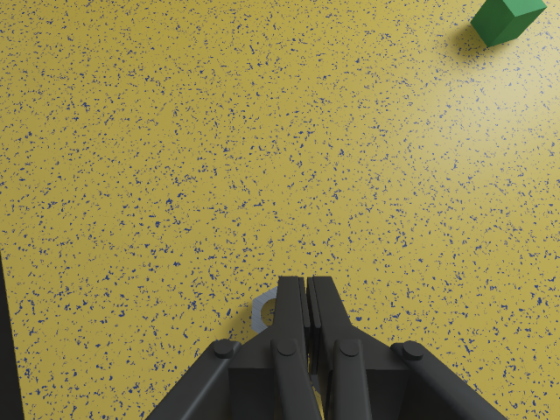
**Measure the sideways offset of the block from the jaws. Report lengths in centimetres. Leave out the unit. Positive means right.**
18.9

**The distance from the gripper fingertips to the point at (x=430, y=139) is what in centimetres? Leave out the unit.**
21.6

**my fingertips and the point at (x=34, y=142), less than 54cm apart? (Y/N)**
Y

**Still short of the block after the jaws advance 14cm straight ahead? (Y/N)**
Y

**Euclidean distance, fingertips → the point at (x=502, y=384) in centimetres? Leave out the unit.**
19.7

